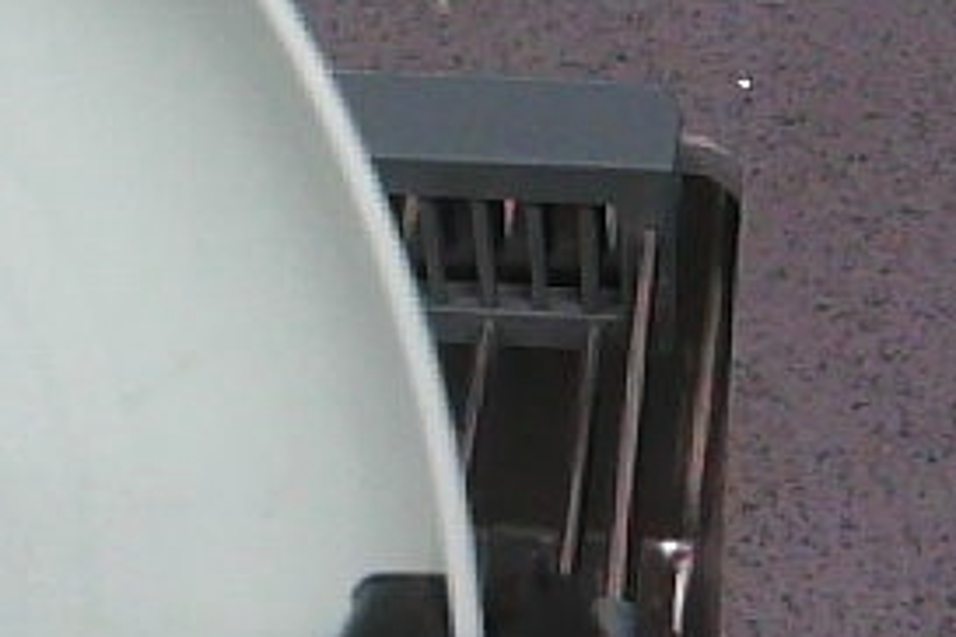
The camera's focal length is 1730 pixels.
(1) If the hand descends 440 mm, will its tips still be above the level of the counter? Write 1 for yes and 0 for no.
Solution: 0
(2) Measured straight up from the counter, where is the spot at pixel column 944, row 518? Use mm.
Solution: Its height is 0 mm.
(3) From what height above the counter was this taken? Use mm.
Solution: It's 350 mm up.
